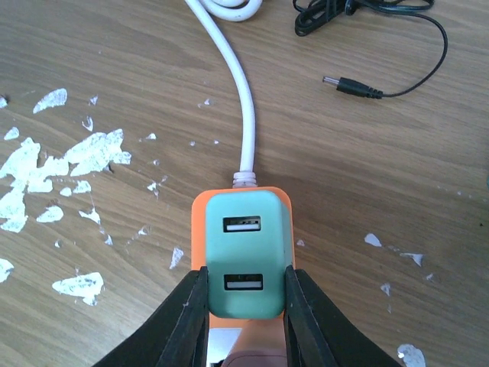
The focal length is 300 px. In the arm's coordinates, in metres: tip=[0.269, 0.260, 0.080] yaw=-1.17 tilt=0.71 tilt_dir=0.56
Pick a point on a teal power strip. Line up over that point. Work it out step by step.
Teal power strip: at (248, 241)
Spot straight below the gripper: (247, 287)
Error right in the image ~ 0.002 m
Error up in the image ~ 0.014 m
Image right, in the arm's axes = (cos(yaw), sin(yaw)) = (cos(-1.17), sin(-1.17)) = (0.390, -0.921)
Image up, in the arm's axes = (-sin(yaw), cos(yaw)) = (0.921, 0.390)
Move = error right * image right + error up * image up = 0.002 * (0.390, -0.921) + 0.014 * (0.921, 0.390) = (0.014, 0.004) m
Target = tip + move = (0.269, 0.260) + (0.014, 0.004) = (0.283, 0.264) m
Length of the move = sqrt(0.014**2 + 0.004**2) = 0.015 m
Lined up before the move (within 0.02 m)? 0.015 < 0.02, so yes
